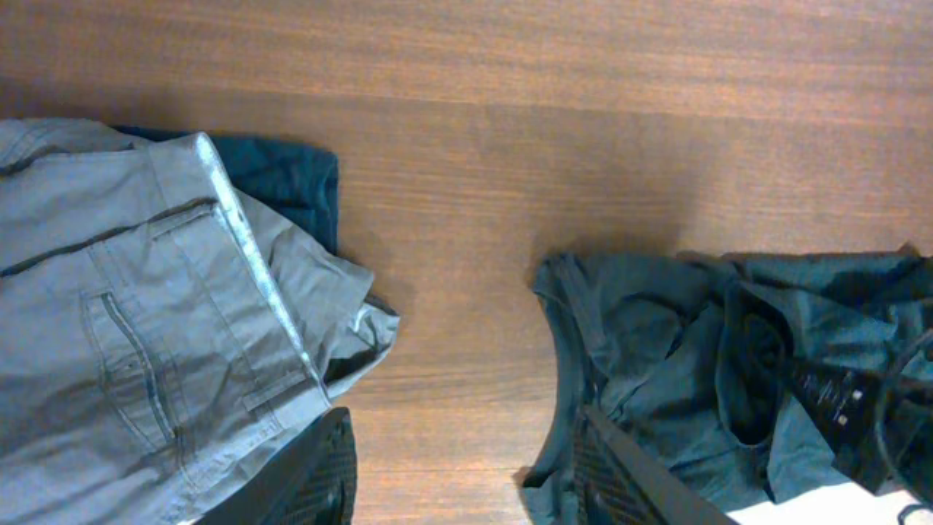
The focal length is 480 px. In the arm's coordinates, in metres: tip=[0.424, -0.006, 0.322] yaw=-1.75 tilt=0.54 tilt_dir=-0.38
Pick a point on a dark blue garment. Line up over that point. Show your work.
Dark blue garment: pixel (283, 172)
Where the gripper would land: (423, 326)
Offset right in the image ≈ -0.121 m
Offset up in the image ≈ 0.130 m
Image right, in the arm's axes = (cos(yaw), sin(yaw)) = (cos(-1.75), sin(-1.75)) = (-0.178, -0.984)
Image up, in the arm's axes = (-sin(yaw), cos(yaw)) = (0.984, -0.178)
Move = offset right × image right + offset up × image up = -0.121 × (-0.178, -0.984) + 0.130 × (0.984, -0.178) = (0.149, 0.096) m
Target = tip + move = (0.424, -0.006) + (0.149, 0.096) = (0.573, 0.090) m
Distance to move = √(0.149² + 0.096²) = 0.177 m
Lined up before the move (within 0.02 m)? 0.177 ≥ 0.02, so no
